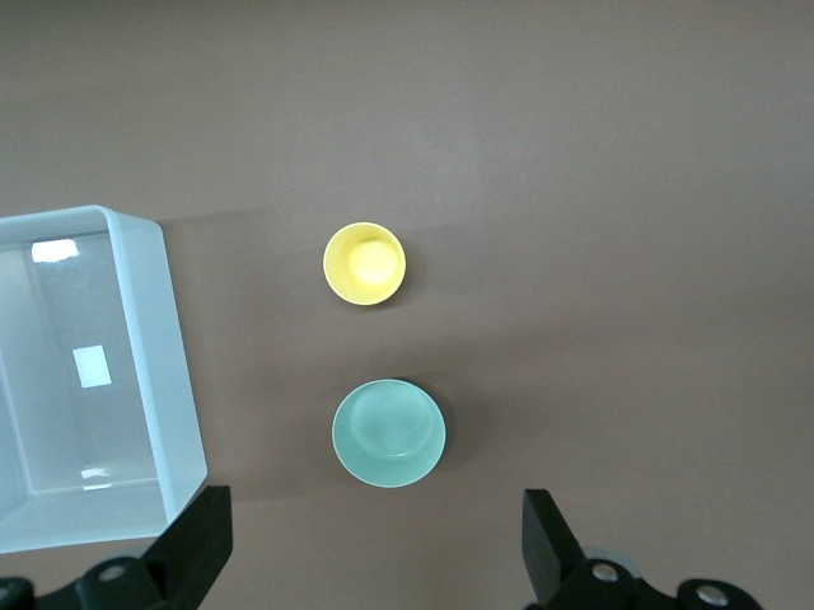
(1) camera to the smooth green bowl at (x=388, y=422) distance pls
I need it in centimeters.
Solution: 56.4 centimeters
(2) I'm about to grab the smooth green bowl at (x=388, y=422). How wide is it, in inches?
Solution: 4.9 inches
